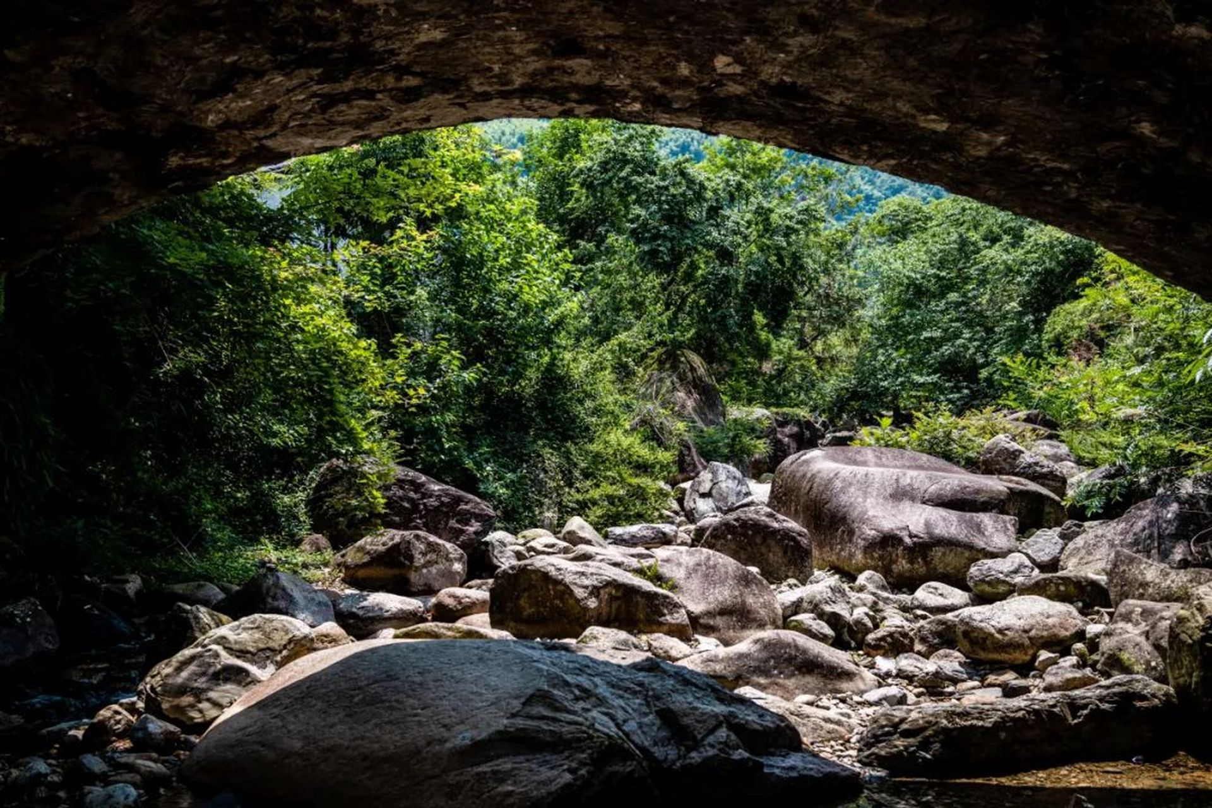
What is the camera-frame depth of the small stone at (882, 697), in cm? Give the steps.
Edge pixels: (860, 695), (908, 695)
Real size across the view ≈ 36.8 cm
Size in pixels = 908 − 860 = 48 px
Focal length ≈ 820 px
Distance from the camera = focal length × real size ÷ size in pixels = 820 × 36.8 ÷ 48 = 628.7 cm
